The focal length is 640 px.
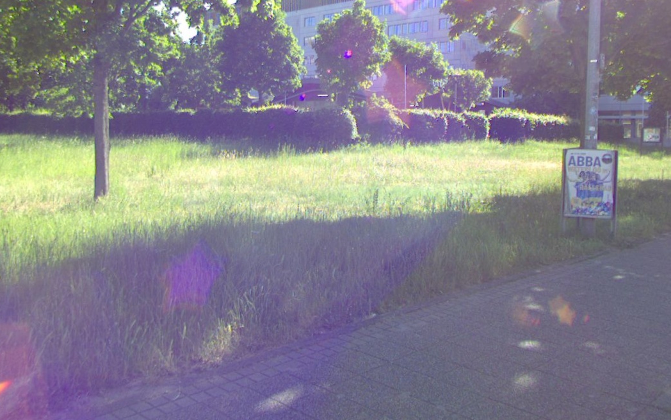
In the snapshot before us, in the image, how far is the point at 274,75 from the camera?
4087 centimetres

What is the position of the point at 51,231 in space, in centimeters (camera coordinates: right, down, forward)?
(-305, 24, 656)

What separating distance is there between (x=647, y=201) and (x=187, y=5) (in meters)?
9.74

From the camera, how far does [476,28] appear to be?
12911mm

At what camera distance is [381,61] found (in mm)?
35808

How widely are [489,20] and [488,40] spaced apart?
7.33 feet

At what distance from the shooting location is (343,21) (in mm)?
33887

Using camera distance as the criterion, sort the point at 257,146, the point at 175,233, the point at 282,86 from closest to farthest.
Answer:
the point at 175,233
the point at 257,146
the point at 282,86

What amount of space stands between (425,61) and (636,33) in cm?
2859

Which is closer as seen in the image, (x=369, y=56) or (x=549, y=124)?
(x=369, y=56)

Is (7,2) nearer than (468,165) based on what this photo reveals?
Yes

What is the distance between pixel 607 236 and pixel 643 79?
40.9 ft

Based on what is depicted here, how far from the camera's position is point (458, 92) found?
4220 centimetres

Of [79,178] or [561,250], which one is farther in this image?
[79,178]

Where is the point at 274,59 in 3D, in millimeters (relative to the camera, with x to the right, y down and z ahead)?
(-3714, -8896, 38425)

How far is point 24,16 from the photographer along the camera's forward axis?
28.7 feet

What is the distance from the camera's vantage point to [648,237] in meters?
9.47

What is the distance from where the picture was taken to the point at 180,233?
19.9ft

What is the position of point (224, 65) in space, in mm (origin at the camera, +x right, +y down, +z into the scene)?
(-6933, -8692, 38650)

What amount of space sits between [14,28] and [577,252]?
26.8 feet

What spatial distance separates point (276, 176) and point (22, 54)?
307 inches

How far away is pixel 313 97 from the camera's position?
192 feet

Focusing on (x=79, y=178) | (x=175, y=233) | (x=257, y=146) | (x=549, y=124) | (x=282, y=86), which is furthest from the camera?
(x=549, y=124)
